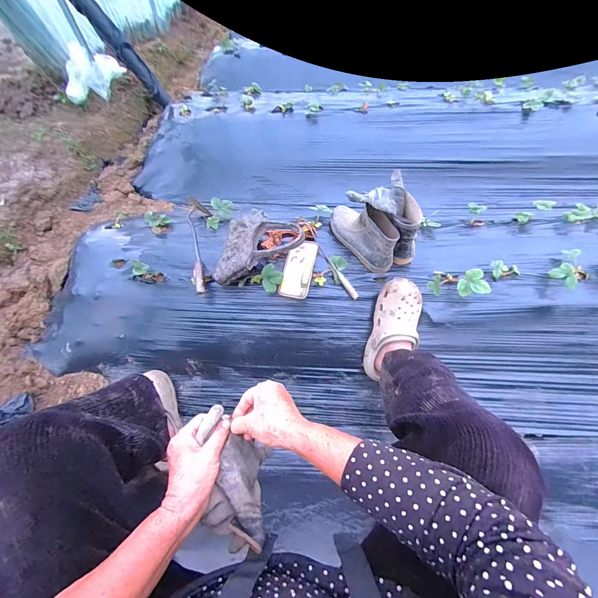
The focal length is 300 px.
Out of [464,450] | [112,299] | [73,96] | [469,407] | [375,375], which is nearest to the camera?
[464,450]

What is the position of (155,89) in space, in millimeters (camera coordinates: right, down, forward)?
(-636, -934, 1335)

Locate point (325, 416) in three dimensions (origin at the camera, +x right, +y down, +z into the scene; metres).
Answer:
(0.071, 0.310, 0.794)

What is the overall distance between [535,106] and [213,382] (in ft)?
4.969

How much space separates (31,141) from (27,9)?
0.428m

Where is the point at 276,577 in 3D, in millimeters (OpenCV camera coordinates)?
(-26, 321, 346)

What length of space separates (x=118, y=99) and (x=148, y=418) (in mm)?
1401

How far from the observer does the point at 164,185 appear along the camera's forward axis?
4.055 feet

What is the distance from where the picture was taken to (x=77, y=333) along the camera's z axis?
0.833m

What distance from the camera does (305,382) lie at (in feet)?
2.686

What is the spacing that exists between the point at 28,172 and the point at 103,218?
0.956 feet

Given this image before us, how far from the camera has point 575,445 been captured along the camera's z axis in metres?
0.732

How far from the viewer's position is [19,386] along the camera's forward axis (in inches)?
32.58

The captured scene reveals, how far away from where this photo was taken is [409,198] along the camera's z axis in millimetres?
711

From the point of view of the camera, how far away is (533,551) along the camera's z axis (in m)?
0.231

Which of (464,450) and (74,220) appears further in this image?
(74,220)

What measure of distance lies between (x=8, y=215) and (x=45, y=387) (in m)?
0.561

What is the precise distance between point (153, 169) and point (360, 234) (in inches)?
37.19

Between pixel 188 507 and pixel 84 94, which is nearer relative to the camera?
pixel 188 507

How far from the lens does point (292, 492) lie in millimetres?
626

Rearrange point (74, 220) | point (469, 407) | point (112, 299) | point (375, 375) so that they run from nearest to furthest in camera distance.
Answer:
1. point (469, 407)
2. point (375, 375)
3. point (112, 299)
4. point (74, 220)

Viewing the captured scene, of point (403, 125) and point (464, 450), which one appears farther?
point (403, 125)

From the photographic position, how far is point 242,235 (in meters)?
0.751
